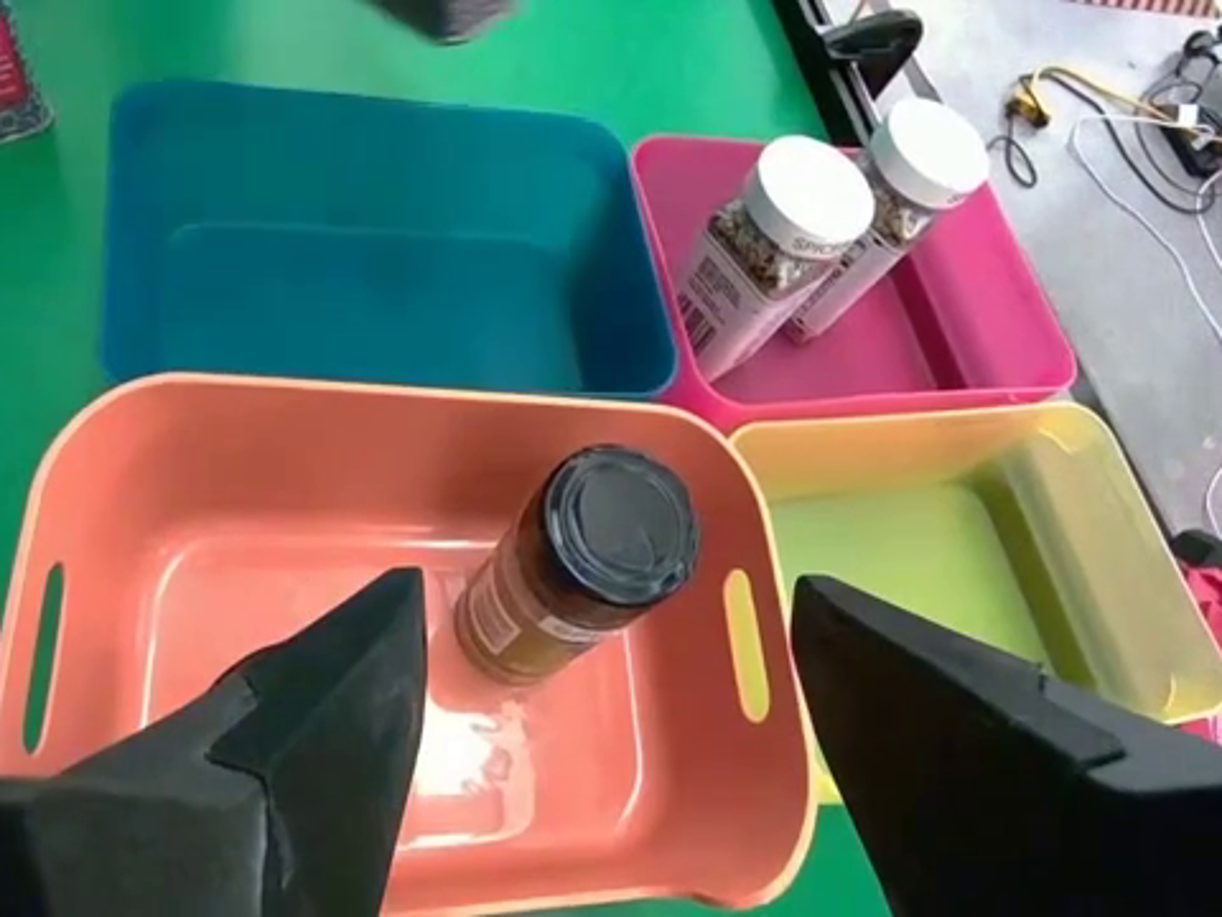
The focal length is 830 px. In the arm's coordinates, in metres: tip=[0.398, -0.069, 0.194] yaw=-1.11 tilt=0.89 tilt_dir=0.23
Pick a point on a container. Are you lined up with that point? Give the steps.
Container: pixel (238, 492)
Where the gripper would land if it went straight down: (411, 788)
Error right in the image ≈ -0.068 m
Error up in the image ≈ 0.087 m
Image right, in the arm's axes = (cos(yaw), sin(yaw)) = (cos(-1.11), sin(-1.11)) = (0.445, -0.896)
Image up, in the arm's axes = (-sin(yaw), cos(yaw)) = (0.896, 0.445)
Move = error right × image right + error up × image up = -0.068 × (0.445, -0.896) + 0.087 × (0.896, 0.445) = (0.048, 0.100) m
Target = tip + move = (0.398, -0.069) + (0.048, 0.100) = (0.446, 0.031) m
Length of the move = √(0.048² + 0.100²) = 0.111 m
Lined up (within 0.02 m)? 0.111 ≥ 0.02, so no
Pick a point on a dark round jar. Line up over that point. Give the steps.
Dark round jar: pixel (594, 559)
Where the gripper would land if it went straight down: (411, 788)
Error right in the image ≈ 0.028 m
Error up in the image ≈ 0.042 m
Image right, in the arm's axes = (cos(yaw), sin(yaw)) = (cos(-1.11), sin(-1.11)) = (0.445, -0.896)
Image up, in the arm's axes = (-sin(yaw), cos(yaw)) = (0.896, 0.445)
Move = error right × image right + error up × image up = 0.028 × (0.445, -0.896) + 0.042 × (0.896, 0.445) = (0.050, -0.006) m
Target = tip + move = (0.398, -0.069) + (0.050, -0.006) = (0.448, -0.075) m
Length of the move = √(0.050² + (-0.006)²) = 0.050 m
Lined up to begin with (within 0.02 m)? 0.050 ≥ 0.02, so no
